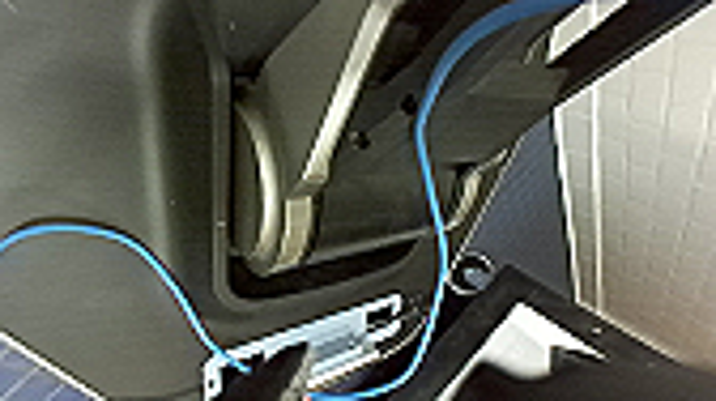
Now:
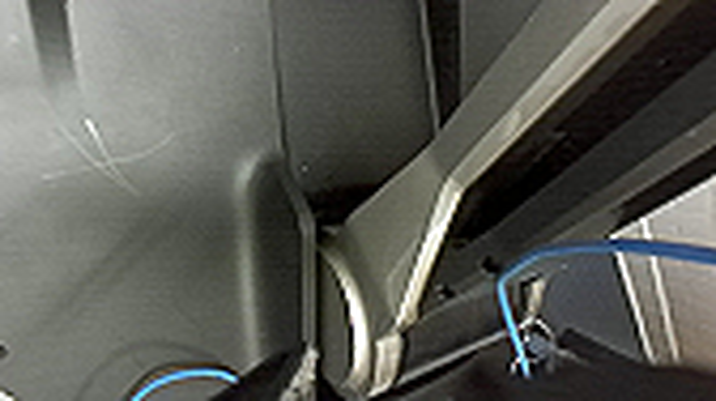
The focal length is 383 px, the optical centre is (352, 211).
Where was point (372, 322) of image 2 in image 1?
[284, 181]
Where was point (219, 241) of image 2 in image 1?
[115, 84]
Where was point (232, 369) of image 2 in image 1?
[134, 235]
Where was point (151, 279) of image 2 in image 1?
[24, 115]
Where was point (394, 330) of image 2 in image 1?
[301, 187]
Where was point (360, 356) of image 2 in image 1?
[266, 221]
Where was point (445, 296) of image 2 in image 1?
[359, 147]
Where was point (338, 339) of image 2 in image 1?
[249, 204]
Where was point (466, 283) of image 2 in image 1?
[383, 127]
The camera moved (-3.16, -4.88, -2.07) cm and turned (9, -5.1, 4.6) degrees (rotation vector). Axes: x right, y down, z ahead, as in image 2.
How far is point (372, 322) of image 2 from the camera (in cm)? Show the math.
Match in image 1: (284, 181)
Lens distortion: small
Corrected for the turn = (284, 181) rotated by (-9, 5.1, -4.6) degrees = (319, 245)
Shift in y = 245 − 322 = -77 px
Pixels from centre = 245 − 211 = 34 px
Depth = (focal length × move down − pixels from centre × move ahead) / shift = (383 × (-4.88) − 34 × (-2.07)) / (-77) = (-1869.04 − (-70.38)) / (-77) = -1798.66 / (-77) = 23.4 cm
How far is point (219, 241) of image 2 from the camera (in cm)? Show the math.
Match in image 1: (115, 84)
Lens distortion: small
Corrected for the turn = (115, 84) rotated by (-9, 5.1, -4.6) degrees = (160, 169)
Shift in y = 169 − 241 = -72 px
Pixels from centre = 169 − 211 = -42 px
Depth = (focal length × move down − pixels from centre × move ahead) / shift = (383 × (-4.88) − (-42) × (-2.07)) / (-72) = (-1869.04 − 86.94) / (-72) = -1955.98 / (-72) = 27.2 cm
